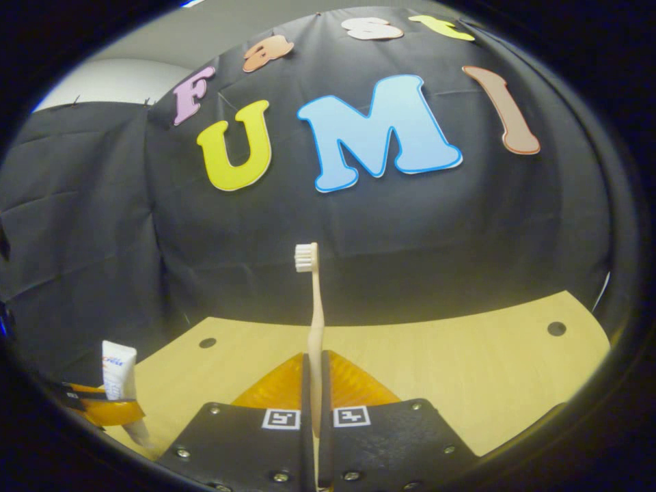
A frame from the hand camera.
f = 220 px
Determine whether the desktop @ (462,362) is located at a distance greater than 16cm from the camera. yes
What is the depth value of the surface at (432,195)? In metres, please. approximately 0.428m
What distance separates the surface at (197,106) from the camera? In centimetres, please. approximately 62.6cm
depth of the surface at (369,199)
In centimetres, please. approximately 49.0cm
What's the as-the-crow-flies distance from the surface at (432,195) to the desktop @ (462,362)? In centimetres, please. approximately 38.1cm
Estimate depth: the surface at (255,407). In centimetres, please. approximately 6.3cm
